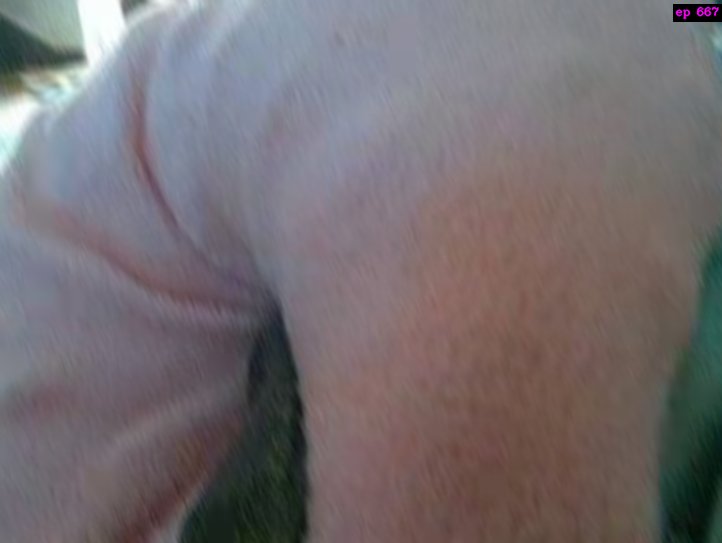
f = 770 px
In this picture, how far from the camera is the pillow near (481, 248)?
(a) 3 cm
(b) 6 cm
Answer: b
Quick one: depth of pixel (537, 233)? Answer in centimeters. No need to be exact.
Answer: 6 cm
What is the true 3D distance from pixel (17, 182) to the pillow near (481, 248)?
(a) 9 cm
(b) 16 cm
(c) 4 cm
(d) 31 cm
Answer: a
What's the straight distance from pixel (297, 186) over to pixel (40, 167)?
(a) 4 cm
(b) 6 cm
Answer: b
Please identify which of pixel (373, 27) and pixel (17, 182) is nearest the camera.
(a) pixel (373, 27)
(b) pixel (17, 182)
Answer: a
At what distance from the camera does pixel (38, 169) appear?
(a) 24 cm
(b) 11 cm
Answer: b
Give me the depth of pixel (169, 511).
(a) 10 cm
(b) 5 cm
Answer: a
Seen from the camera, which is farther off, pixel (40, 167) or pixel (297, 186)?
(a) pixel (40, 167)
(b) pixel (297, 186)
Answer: a
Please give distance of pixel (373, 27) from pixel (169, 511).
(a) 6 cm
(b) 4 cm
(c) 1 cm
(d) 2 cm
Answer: a
